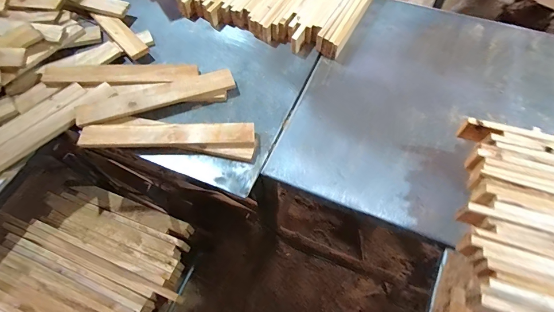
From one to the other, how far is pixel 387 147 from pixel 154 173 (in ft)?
3.302

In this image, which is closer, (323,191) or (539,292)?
(539,292)

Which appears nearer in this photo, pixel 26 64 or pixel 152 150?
pixel 152 150

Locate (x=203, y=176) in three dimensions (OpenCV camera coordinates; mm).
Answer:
(-210, 58, 917)

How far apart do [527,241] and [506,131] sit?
0.948 feet

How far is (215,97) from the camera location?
1019mm

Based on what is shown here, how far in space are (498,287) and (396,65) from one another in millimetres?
744

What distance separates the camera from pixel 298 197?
1.499 metres

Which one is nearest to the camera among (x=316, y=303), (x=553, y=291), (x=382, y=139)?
(x=553, y=291)

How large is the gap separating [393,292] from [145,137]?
3.542 ft

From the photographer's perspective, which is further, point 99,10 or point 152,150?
point 99,10

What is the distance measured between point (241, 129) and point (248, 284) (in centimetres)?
77.6

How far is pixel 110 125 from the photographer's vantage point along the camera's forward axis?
94.2 centimetres

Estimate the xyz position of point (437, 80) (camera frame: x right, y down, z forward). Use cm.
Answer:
(52.9, -25.1, 106.2)

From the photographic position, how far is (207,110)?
101.7 centimetres

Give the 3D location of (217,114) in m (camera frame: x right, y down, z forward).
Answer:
(-0.188, -0.129, 1.011)

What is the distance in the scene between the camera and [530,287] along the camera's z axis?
61.3cm

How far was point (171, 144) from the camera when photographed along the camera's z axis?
0.915 meters

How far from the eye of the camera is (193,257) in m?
1.331

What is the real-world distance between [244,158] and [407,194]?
1.483ft

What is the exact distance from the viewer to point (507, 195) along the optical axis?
0.704 m

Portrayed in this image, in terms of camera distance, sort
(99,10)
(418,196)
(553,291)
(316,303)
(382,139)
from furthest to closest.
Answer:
(316,303) > (99,10) > (382,139) > (418,196) > (553,291)

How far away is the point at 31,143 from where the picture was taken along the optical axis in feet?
3.027
